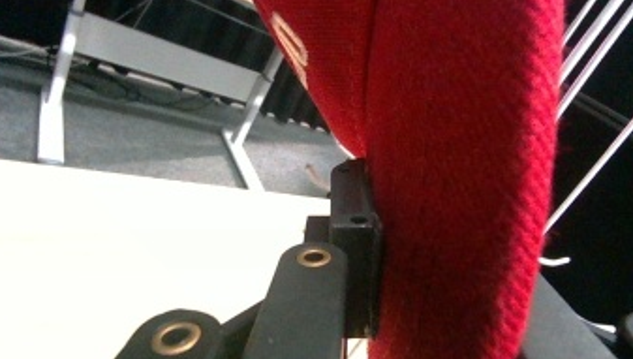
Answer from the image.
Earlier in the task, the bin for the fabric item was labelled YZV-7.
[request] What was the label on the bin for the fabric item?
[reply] YZV-7
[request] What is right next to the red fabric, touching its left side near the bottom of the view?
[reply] the black gripper
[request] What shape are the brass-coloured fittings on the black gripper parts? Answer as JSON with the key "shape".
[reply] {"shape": "round"}
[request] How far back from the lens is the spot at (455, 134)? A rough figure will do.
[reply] About 6 centimetres.
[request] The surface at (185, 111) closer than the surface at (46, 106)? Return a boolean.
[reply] False
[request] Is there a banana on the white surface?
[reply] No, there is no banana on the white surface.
